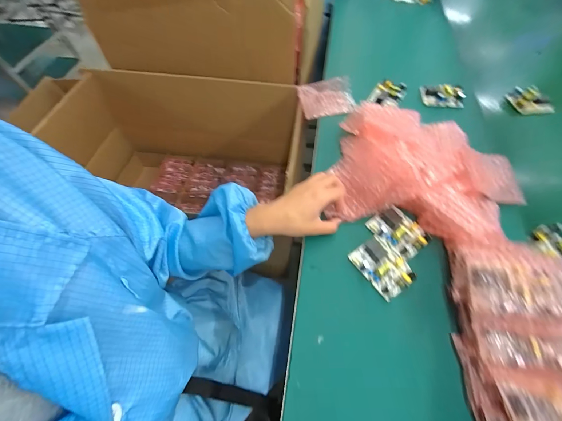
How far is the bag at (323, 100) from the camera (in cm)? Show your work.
Endpoints: (300, 104), (351, 92)
Real size ≈ 12.1 cm
Apparent size = √((351 - 300)² + (104 - 92)²) = 52 px
Focal length ≈ 250 px
Distance = focal length · real size / apparent size = 250 · 12.1 / 52 = 58.2 cm
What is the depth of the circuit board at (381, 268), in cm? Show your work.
Endpoints: (362, 243), (404, 289)
Real size ≈ 9.0 cm
Apparent size = √((404 - 362)² + (289 - 243)²) = 62 px
Distance = focal length · real size / apparent size = 250 · 9.0 / 62 = 36.3 cm
